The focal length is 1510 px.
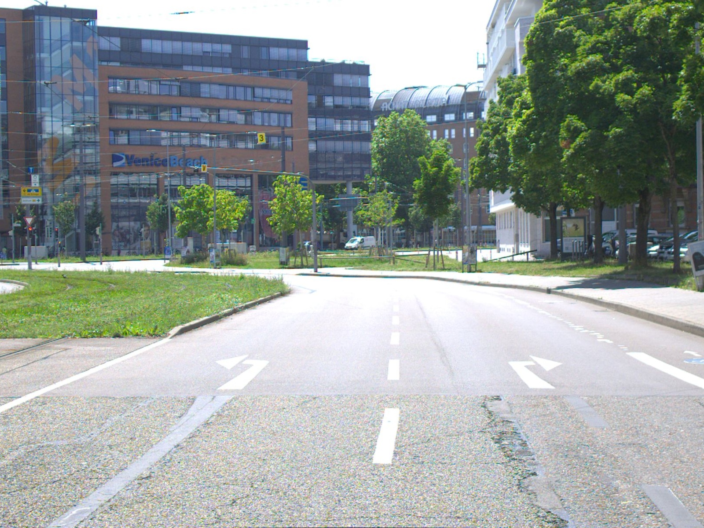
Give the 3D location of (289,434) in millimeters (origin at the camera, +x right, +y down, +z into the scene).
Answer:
(-475, 1290, 11510)

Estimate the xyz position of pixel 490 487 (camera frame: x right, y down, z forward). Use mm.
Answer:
(837, 1341, 9113)

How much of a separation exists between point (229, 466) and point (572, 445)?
2.61m

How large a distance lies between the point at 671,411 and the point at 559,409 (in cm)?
97

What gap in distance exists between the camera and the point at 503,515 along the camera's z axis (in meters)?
8.18

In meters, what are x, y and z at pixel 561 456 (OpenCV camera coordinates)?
(1.44, 1.32, 10.43)

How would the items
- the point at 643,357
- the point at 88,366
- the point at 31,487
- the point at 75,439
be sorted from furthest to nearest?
the point at 643,357 → the point at 88,366 → the point at 75,439 → the point at 31,487

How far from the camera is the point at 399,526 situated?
793cm

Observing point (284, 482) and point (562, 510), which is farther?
point (284, 482)

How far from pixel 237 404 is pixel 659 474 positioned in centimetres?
478

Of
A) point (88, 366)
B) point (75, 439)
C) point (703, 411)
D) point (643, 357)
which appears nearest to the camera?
point (75, 439)

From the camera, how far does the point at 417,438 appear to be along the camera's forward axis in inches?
441

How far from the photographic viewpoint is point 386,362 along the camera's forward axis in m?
18.9

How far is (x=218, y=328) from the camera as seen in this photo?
26.1 metres

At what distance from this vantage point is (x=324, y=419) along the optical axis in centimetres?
1230

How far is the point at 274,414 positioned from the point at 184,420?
0.80 metres

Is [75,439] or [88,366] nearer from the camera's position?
[75,439]

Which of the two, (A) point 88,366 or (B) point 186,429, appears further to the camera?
(A) point 88,366

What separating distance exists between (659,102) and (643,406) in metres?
32.3

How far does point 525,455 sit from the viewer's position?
10.5 m

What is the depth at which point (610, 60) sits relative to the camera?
46673 millimetres

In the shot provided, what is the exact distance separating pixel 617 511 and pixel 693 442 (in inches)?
123

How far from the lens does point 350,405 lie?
1332 centimetres
